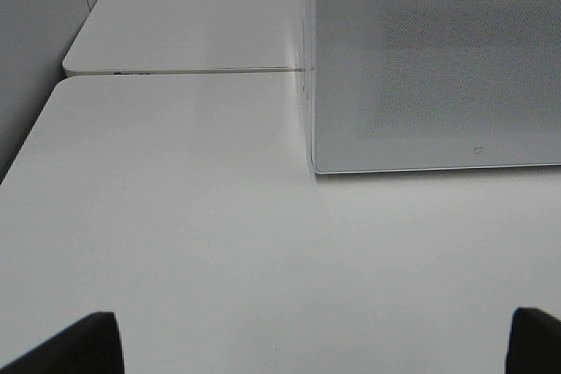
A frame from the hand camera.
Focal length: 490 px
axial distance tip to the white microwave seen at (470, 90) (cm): 35.1
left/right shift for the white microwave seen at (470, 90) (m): right 0.141
